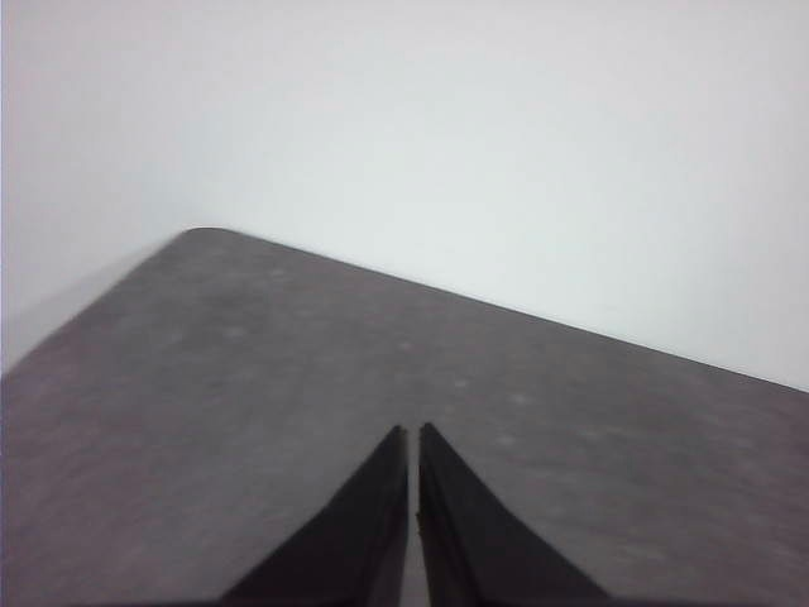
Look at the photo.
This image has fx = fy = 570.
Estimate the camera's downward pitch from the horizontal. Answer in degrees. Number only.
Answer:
29
